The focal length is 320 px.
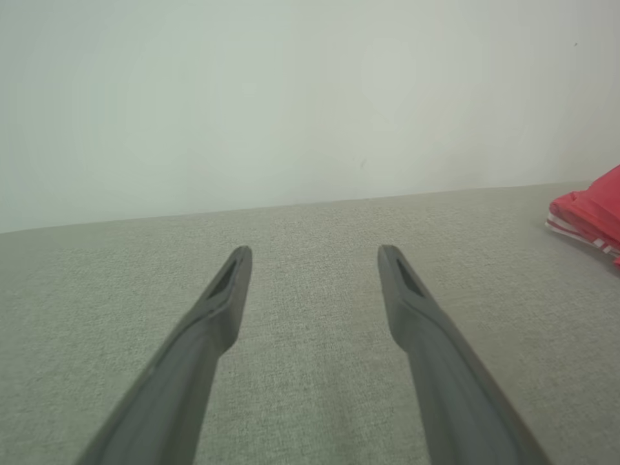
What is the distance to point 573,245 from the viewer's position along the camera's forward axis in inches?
11.49

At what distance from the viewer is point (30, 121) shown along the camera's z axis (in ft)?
1.419

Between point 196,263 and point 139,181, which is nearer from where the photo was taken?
point 196,263

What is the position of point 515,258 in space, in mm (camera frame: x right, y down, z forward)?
(181, 22, 272)

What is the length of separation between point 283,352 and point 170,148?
416mm

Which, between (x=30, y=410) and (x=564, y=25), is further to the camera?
(x=564, y=25)

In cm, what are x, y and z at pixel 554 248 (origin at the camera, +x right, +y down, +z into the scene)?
(22.8, 1.5, 28.6)

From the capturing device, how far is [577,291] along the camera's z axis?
23.3cm

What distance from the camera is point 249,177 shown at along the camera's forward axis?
21.13 inches

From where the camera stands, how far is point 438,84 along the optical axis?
532mm

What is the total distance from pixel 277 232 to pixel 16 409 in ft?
0.728

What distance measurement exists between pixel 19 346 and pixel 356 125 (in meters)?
0.503

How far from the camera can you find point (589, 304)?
0.221 meters

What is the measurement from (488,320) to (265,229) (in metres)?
0.212

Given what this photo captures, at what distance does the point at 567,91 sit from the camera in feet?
1.929

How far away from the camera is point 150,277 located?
0.252 m

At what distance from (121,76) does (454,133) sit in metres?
0.546

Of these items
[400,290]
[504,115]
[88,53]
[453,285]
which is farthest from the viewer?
[504,115]

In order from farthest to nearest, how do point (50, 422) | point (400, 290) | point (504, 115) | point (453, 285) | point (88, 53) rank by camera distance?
1. point (504, 115)
2. point (88, 53)
3. point (453, 285)
4. point (50, 422)
5. point (400, 290)

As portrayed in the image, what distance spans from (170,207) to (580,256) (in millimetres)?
549

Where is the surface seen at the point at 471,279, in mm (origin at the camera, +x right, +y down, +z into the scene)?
(128, 37, 245)

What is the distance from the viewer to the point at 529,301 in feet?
0.734

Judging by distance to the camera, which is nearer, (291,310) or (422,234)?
(291,310)
